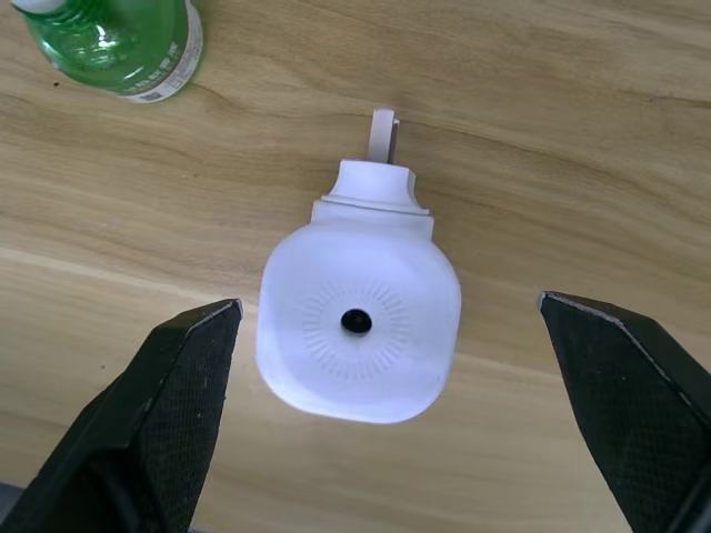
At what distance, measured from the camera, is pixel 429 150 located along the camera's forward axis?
0.154 meters

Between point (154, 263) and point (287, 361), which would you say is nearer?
point (287, 361)

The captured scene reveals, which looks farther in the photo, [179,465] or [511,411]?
[511,411]

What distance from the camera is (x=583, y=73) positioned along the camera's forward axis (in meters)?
0.148

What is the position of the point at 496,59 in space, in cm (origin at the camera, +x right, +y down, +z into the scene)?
(4.8, -7.3, 14.9)

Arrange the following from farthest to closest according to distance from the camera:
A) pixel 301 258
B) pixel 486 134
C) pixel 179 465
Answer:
pixel 486 134
pixel 301 258
pixel 179 465

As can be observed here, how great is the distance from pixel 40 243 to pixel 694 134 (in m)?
0.245

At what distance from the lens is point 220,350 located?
0.090 meters

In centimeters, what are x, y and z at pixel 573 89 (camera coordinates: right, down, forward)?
(7.5, -6.2, 14.9)

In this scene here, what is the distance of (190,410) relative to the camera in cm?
7.2

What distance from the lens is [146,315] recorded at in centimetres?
17.0

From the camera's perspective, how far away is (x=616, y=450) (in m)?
0.074

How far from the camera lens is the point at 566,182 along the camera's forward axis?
154mm

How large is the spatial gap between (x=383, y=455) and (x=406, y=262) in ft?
0.359

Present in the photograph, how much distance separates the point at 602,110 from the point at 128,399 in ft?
0.542

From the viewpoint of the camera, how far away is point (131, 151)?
0.526ft

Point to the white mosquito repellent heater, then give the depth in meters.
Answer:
[358, 323], 0.107 meters

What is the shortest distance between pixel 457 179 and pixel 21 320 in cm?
18.0
